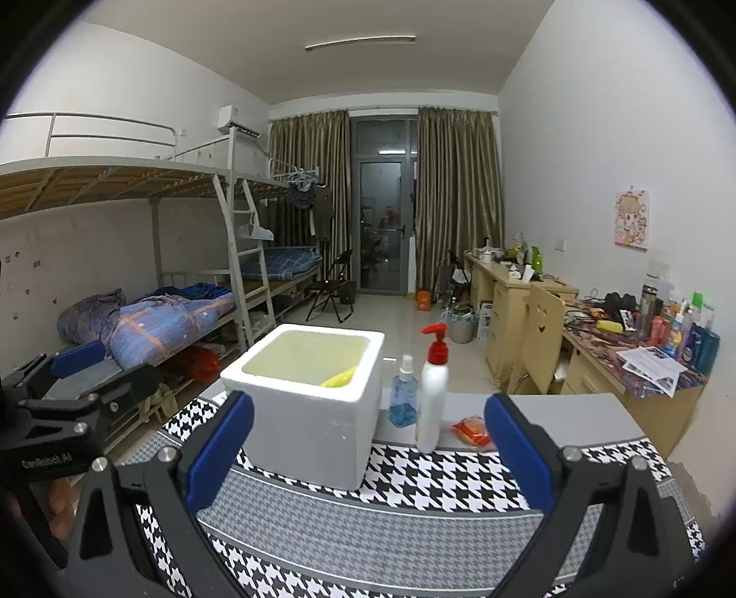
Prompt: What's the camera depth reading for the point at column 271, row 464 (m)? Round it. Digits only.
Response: 0.3

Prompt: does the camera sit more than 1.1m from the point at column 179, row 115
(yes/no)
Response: Yes

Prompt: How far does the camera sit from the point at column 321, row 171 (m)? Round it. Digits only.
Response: 3.6

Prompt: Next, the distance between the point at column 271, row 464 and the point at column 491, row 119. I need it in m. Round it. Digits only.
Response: 4.3

